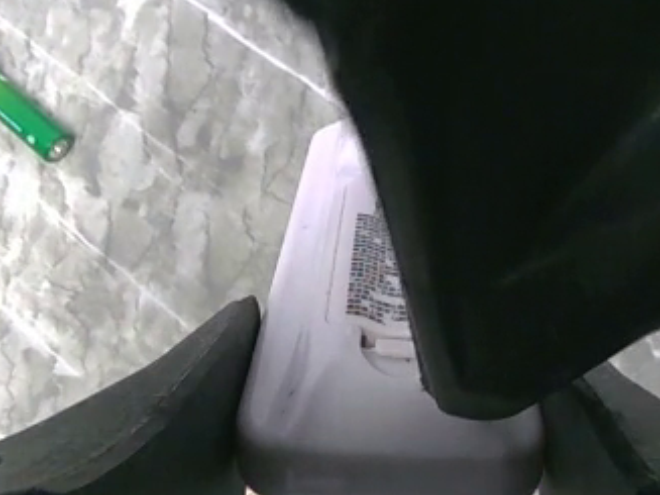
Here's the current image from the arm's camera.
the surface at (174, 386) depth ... 10.7 centimeters
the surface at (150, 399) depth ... 10.2 centimeters
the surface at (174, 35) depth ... 25.0 centimeters
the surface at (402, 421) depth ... 11.8 centimeters
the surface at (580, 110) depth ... 6.5 centimeters
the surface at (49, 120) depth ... 24.1 centimeters
